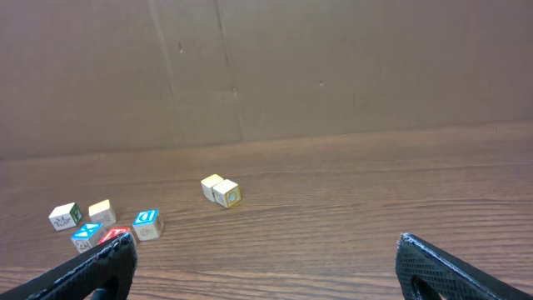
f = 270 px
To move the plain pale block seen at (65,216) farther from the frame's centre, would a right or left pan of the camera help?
right

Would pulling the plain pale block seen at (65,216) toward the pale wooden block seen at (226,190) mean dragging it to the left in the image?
no

